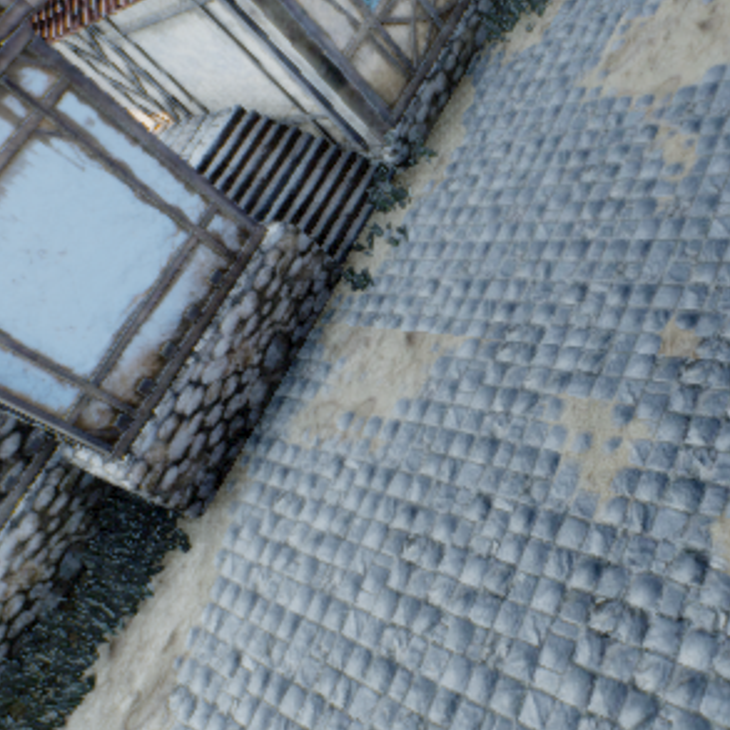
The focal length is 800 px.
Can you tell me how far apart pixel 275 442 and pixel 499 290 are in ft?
9.95

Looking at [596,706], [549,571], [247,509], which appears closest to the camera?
[596,706]

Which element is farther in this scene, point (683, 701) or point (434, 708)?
point (434, 708)

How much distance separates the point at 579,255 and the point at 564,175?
49.7 inches

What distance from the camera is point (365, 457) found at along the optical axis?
8.03m

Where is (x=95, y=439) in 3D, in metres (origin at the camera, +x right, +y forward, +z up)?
(-2.58, 8.80, -0.75)

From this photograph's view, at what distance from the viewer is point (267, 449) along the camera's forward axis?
9.19 meters

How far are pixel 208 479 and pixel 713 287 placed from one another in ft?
19.0

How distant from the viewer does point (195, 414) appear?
30.0 feet

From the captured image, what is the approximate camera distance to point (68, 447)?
998cm

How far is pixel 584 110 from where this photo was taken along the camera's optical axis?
8678 mm

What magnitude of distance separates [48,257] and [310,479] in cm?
325

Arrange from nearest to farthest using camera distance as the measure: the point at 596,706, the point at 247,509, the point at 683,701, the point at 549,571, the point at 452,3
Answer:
the point at 683,701 → the point at 596,706 → the point at 549,571 → the point at 247,509 → the point at 452,3

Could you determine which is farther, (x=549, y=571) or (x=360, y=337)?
(x=360, y=337)

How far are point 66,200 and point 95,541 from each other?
414 centimetres

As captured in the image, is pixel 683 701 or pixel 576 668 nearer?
pixel 683 701

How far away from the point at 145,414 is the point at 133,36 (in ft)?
17.2

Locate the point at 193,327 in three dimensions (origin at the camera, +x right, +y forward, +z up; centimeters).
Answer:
(-176, 931, 41)

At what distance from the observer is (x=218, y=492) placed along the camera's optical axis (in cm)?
938

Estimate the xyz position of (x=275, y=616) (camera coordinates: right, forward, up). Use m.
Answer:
(-0.75, 7.68, -2.31)

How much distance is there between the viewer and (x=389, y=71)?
10.4 m

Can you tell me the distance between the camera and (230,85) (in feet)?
36.1

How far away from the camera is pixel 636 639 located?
512 cm
